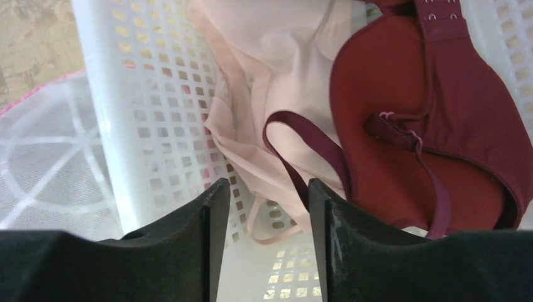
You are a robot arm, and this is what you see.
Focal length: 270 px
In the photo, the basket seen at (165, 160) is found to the left of the gripper.
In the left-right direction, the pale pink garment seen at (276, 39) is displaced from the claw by 5 mm right.
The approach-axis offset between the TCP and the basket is 20 mm.
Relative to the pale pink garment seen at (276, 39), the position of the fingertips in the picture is lower.
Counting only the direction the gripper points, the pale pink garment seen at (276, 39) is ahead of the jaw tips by 109 mm.
